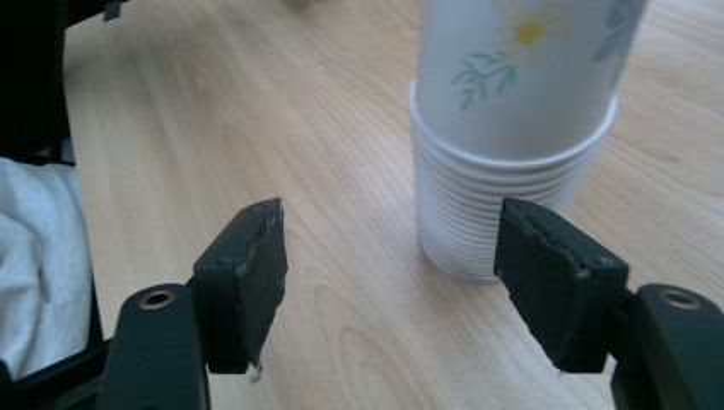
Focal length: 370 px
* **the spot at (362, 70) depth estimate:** 32.3 centimetres.
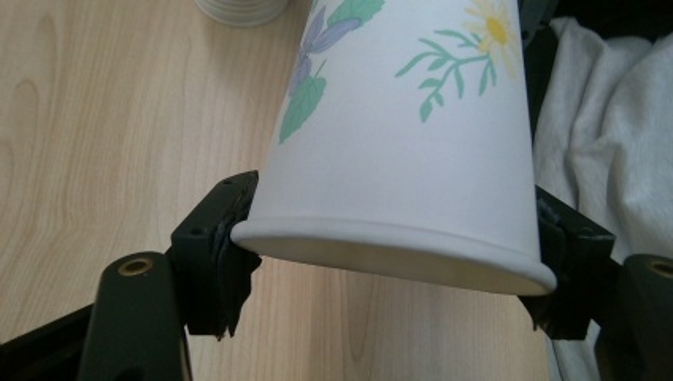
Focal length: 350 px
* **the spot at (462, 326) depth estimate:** 21.7 centimetres.
